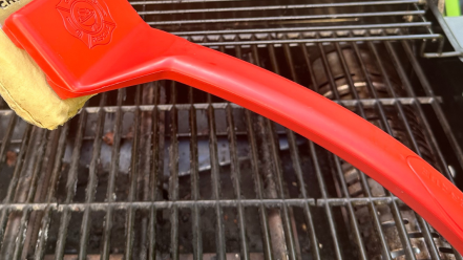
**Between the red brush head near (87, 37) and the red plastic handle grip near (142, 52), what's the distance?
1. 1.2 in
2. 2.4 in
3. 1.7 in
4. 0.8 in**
3. 1.7 in

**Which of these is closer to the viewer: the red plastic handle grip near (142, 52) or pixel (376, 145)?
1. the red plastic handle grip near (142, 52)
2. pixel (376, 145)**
2. pixel (376, 145)

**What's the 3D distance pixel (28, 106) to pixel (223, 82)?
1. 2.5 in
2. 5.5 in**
2. 5.5 in

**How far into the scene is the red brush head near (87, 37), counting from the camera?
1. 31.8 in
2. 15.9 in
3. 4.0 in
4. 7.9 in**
2. 15.9 in

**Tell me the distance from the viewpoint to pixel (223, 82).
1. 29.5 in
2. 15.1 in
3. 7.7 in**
2. 15.1 in

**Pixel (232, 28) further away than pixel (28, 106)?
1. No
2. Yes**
2. Yes

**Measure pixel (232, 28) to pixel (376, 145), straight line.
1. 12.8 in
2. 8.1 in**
2. 8.1 in

